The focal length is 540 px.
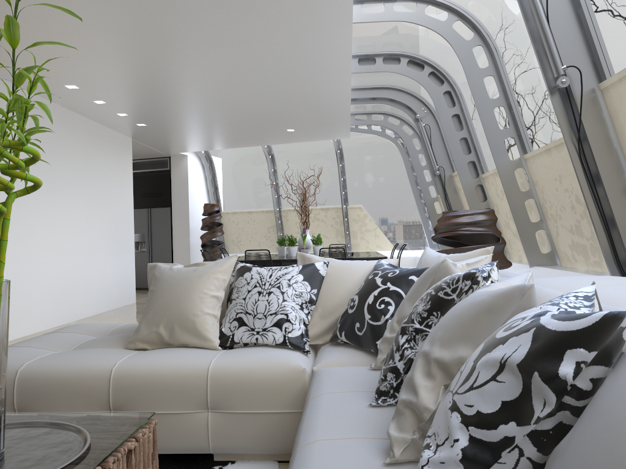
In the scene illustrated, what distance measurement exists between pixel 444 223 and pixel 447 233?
100mm

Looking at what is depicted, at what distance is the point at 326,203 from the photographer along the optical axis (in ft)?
39.1

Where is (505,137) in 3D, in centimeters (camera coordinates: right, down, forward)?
(175, -89, 493)

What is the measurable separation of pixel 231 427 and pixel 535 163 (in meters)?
3.49

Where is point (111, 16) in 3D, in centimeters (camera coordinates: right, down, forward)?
(-165, -178, 443)

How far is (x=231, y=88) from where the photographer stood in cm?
661

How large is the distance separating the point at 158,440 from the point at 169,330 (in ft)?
1.90

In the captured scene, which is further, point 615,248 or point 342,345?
point 615,248

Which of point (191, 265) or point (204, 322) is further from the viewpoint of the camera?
point (191, 265)

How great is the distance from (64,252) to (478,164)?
17.9 feet

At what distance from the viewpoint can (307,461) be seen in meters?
1.39

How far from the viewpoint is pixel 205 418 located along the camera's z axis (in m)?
2.47

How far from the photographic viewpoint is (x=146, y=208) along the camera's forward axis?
39.1 ft

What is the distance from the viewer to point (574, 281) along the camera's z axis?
2055 mm

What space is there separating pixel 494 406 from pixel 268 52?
498 centimetres

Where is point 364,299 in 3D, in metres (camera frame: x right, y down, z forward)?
(0.25, 0.32, 2.66)

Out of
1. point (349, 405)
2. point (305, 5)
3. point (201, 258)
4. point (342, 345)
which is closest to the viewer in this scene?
point (349, 405)

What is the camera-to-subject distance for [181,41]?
5.02m

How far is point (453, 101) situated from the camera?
21.5 ft

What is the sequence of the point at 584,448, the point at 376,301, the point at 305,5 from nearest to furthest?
1. the point at 584,448
2. the point at 376,301
3. the point at 305,5

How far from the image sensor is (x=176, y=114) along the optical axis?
789cm

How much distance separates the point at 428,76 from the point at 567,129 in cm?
343

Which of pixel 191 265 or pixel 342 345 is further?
pixel 191 265
